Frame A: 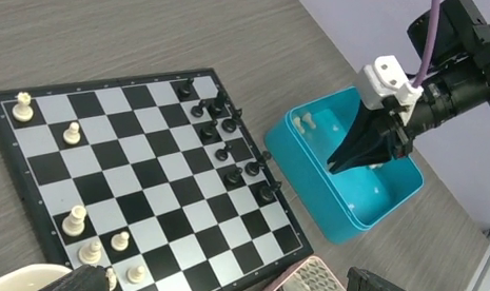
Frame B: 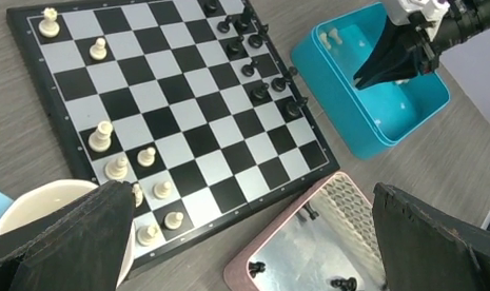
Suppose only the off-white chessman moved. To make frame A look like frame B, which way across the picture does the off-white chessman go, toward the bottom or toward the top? Toward the top
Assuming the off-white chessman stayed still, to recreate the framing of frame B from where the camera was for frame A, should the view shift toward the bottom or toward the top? Toward the bottom
